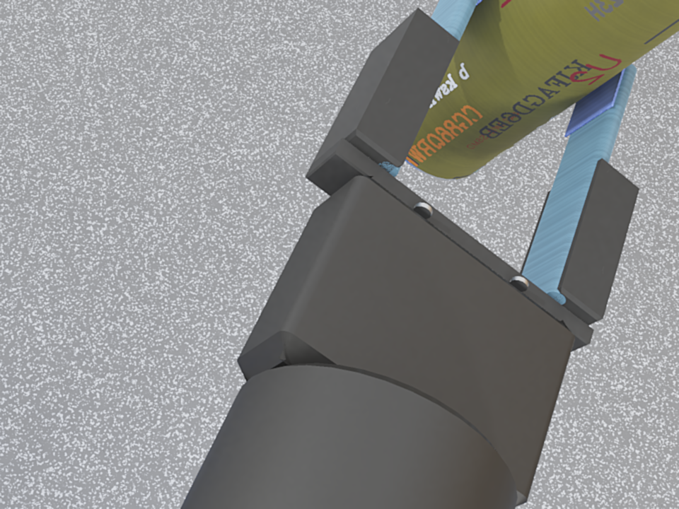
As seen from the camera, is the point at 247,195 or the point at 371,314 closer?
the point at 371,314

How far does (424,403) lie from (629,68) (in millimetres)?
173

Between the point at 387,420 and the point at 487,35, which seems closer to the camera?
the point at 387,420

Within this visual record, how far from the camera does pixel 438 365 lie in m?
0.28

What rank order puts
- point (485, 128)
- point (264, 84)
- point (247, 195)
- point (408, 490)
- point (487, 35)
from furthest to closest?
point (264, 84) → point (247, 195) → point (485, 128) → point (487, 35) → point (408, 490)

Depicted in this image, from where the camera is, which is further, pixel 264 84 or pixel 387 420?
pixel 264 84

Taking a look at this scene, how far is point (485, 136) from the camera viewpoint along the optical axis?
0.38 metres

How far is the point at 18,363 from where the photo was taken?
1.47 meters

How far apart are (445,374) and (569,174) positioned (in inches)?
4.03

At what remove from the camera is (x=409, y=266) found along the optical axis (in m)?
0.28

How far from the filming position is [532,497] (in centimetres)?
143.9

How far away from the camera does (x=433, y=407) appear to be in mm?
244

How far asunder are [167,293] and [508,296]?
1286 millimetres

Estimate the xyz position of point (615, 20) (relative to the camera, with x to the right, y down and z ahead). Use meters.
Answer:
(0.079, -0.067, 0.328)

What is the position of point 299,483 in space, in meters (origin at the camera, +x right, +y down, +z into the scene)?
(-0.008, 0.046, 0.230)

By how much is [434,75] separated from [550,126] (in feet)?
5.02

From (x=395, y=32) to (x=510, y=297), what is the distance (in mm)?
86

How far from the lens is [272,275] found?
1.59 m

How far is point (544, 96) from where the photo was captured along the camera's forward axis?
0.36 m

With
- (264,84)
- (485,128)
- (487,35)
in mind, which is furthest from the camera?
(264,84)

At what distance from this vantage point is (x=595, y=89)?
0.38 m

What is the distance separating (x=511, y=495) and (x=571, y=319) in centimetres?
7.4

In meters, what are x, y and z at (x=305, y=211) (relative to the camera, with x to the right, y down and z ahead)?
(-0.050, -0.063, 1.658)
